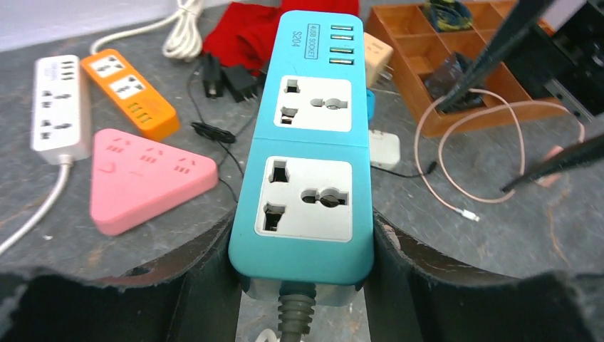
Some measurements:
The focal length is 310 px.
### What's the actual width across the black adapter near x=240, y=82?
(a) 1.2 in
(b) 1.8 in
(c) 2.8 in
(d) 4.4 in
b

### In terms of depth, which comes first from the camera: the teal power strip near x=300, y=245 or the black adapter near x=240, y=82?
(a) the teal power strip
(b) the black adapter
a

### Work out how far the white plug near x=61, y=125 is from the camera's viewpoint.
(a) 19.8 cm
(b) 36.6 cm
b

